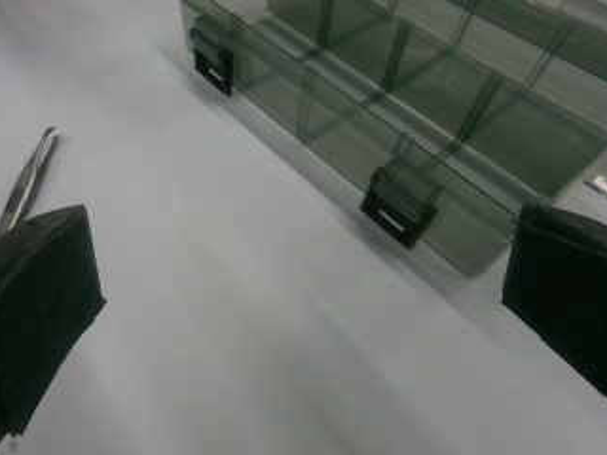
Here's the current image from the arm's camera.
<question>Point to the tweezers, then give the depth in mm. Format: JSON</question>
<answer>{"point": [25, 186], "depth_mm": 162}</answer>
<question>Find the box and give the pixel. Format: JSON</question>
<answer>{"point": [456, 122]}</answer>
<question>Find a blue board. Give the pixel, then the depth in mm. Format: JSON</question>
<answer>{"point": null, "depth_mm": null}</answer>
